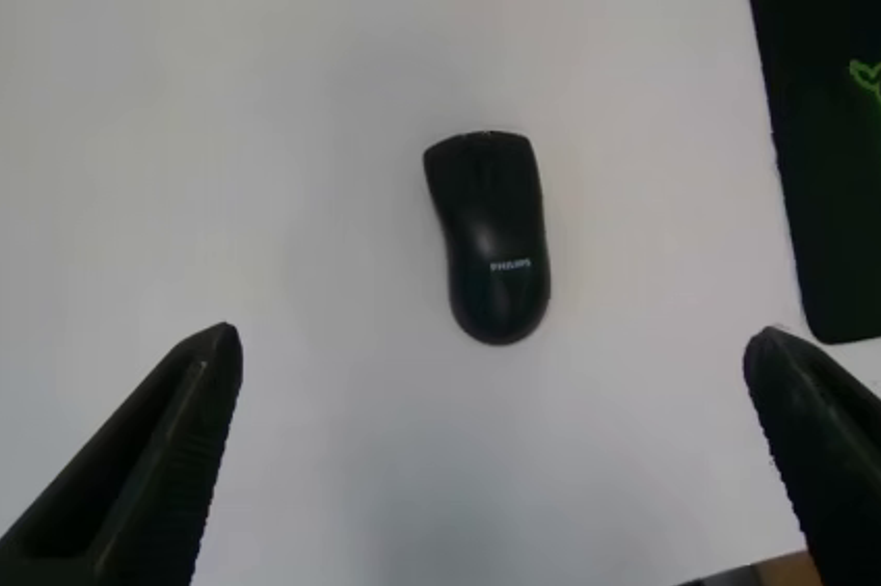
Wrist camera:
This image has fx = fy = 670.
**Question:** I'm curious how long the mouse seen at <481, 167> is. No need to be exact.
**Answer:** 0.11m

